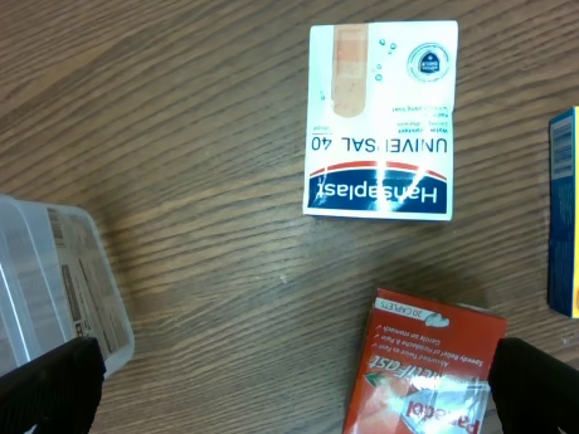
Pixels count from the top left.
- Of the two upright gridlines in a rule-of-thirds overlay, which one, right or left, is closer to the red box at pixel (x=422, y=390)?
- Right
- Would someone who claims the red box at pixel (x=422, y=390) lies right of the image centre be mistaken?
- No
